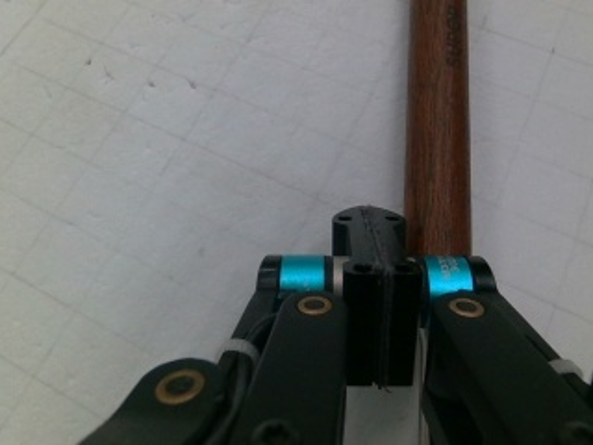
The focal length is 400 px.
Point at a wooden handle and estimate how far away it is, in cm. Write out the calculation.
Location: (440, 127)
Endpoints: (408, 127), (467, 127)
Apparent size = 467 - 408 = 59 px
True size ≈ 1.7 cm
Distance = focal length × true size / apparent size = 400 × 1.7 / 59 = 11.5 cm
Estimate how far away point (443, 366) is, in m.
0.066
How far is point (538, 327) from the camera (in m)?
0.106
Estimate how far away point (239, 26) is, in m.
0.140
